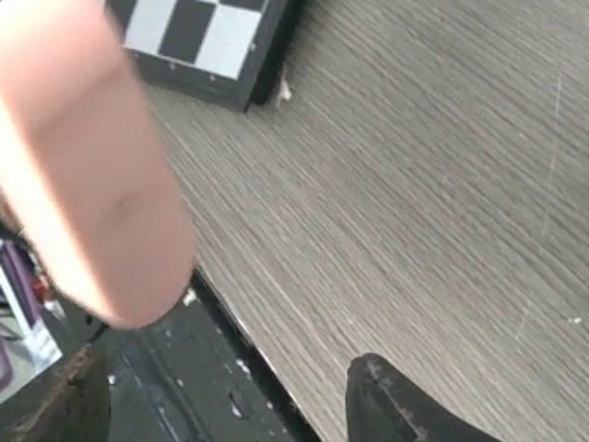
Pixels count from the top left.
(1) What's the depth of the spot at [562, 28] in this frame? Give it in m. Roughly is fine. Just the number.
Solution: 0.33
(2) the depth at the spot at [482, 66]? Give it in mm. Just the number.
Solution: 346
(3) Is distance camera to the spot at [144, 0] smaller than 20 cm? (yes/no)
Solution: no
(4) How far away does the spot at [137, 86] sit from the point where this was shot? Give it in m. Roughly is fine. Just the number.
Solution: 0.12
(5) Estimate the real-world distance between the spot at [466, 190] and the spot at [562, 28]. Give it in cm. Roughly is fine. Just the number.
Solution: 7
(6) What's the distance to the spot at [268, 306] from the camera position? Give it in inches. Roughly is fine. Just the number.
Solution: 15
